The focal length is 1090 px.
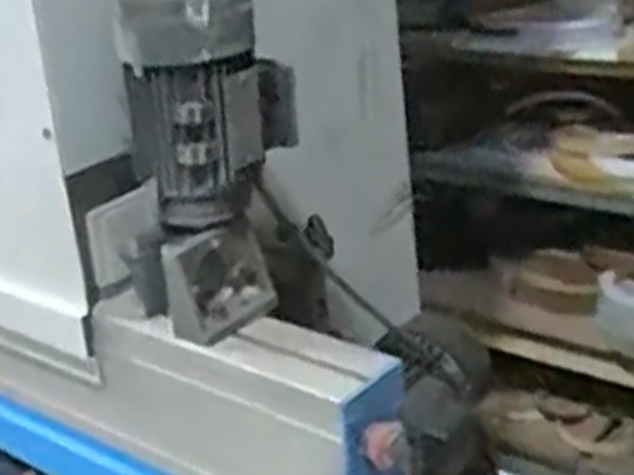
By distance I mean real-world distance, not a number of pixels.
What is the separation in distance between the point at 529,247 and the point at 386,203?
115.4 centimetres

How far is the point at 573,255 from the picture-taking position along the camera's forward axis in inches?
93.14

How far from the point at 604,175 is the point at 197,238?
1.499 metres

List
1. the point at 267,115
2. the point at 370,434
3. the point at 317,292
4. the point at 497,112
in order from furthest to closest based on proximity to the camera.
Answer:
the point at 497,112
the point at 317,292
the point at 267,115
the point at 370,434

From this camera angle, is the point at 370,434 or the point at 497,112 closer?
the point at 370,434

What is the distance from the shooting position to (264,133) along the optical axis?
0.953m

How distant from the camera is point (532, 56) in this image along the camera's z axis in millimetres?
2248

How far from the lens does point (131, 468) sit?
1.040 m

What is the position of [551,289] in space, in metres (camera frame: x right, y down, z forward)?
(0.500, 0.114, 2.396)

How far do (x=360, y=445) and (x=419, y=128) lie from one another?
1.588m

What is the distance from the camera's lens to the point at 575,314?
235.9 centimetres

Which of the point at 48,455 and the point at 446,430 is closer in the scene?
the point at 446,430

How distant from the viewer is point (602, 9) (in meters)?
2.156

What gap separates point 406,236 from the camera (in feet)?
4.442

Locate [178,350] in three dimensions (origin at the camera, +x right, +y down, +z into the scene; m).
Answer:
(-0.120, 0.098, 0.931)

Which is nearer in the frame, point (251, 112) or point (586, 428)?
point (251, 112)

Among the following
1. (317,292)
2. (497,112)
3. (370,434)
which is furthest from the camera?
(497,112)

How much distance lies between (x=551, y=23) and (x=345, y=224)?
3.630 ft

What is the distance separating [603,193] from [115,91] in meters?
1.553

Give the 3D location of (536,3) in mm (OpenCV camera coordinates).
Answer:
(439, -469, 2272)

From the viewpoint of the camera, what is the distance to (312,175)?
4.021 feet

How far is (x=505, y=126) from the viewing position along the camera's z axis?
232.4 cm

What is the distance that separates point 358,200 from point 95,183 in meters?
0.400
